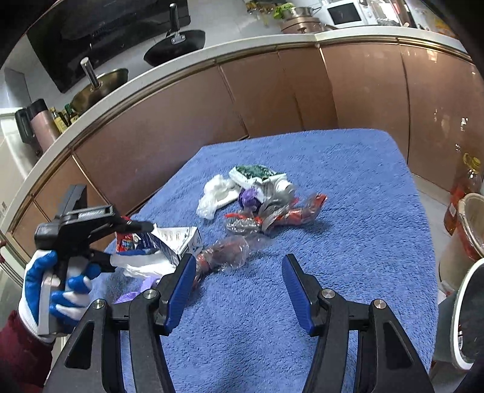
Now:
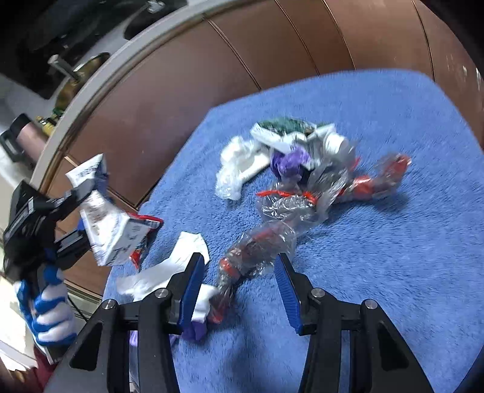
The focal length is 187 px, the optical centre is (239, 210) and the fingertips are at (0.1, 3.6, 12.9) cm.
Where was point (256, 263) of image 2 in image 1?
[221, 263]
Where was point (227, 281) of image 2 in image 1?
[199, 270]
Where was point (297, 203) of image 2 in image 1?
[249, 223]
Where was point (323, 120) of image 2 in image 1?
[284, 169]
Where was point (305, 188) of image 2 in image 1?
[257, 214]
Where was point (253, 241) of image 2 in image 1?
[223, 247]
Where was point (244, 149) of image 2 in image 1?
[222, 185]
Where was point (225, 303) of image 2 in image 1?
[193, 286]
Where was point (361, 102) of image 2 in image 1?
[319, 157]
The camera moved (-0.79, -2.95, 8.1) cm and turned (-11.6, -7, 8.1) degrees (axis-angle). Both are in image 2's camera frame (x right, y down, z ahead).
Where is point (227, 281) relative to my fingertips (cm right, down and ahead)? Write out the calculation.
Match in image 1: (199, 270)
Lens distortion: small
With the camera's turn undone = (199, 270) rotated by (11.6, 7, -8.1) degrees = (229, 233)
Disparity in y = 233 - 281 = -48 px
Pixels from centre = 233 - 210 = 23 px
Depth = (focal length * move down - pixels from centre * move ahead) / disparity = (187 * (-2.95) - 23 * 8.1) / (-48) = (-551.65 - 186.3) / (-48) = -737.95 / (-48) = 15.4 cm
Right of the camera ≈ -1.0 cm
Down from the camera ≈ 6.2 cm
From the fingertips = (right, down, depth) - fingertips = (-1.0, 6.2, 15.4) - (0.1, 3.6, 12.9) = (-1.1, 2.6, 2.5) cm
Would the fingertips close on that exact spot? no
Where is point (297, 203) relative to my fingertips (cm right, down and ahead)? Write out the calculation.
Match in image 1: (249, 223)
Lens distortion: small
With the camera's turn undone = (249, 223) rotated by (11.6, 7, -8.1) degrees = (271, 182)
Disparity in x = 271 - 297 = -26 px
Pixels from centre = 271 - 239 = 32 px
Depth = (focal length * move right - pixels from centre * move ahead) / disparity = (187 * (-0.79) - 32 * 8.1) / (-26) = (-147.73 - 259.2) / (-26) = -406.93 / (-26) = 15.7 cm
Right of the camera ≈ 5.1 cm
Down from the camera ≈ -0.6 cm
From the fingertips = (right, down, depth) - fingertips = (5.1, -0.6, 15.7) - (0.1, 3.6, 12.9) = (5.0, -4.2, 2.8) cm
Would the fingertips close on that exact spot? no
